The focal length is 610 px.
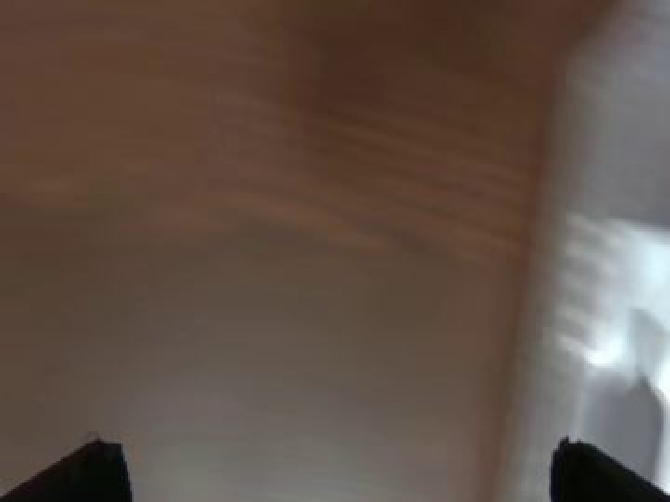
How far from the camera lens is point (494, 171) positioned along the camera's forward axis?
32.2cm

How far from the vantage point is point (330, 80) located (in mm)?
317

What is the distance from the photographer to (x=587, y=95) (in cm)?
32.6

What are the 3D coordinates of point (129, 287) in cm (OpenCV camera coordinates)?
(-10.5, 1.9, 30.9)

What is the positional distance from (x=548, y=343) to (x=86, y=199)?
25.2 cm

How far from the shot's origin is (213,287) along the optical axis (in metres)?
0.31

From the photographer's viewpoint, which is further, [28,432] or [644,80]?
[644,80]

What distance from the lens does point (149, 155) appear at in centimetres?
31.1

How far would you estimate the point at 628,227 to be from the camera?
1.066 feet

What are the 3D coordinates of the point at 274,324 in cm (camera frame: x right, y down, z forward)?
(-3.1, 3.8, 31.3)

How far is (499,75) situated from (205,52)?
0.15 metres

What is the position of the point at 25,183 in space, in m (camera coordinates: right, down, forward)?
(-0.158, -0.035, 0.307)

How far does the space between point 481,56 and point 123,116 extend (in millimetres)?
189

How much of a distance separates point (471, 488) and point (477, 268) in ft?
0.38

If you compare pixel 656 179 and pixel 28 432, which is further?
pixel 656 179

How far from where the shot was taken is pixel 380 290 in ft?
1.04

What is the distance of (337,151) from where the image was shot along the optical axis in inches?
12.48

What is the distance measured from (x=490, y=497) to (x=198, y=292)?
0.19 meters

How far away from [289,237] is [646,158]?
19.7 centimetres

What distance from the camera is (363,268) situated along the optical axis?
31.7 cm
